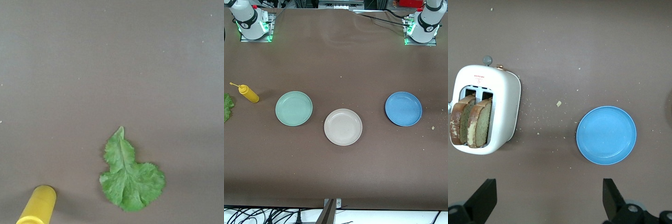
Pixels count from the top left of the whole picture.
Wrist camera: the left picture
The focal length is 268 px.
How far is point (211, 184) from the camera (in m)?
0.543
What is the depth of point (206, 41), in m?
0.482
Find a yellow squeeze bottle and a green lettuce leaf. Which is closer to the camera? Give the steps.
Yellow squeeze bottle: pixel (38, 213), depth: about 41.2 cm
Green lettuce leaf: pixel (130, 175), depth: about 52.0 cm
Compare the depths: 41.2 < 52.0
Closer: yellow squeeze bottle
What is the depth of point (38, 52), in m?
0.477
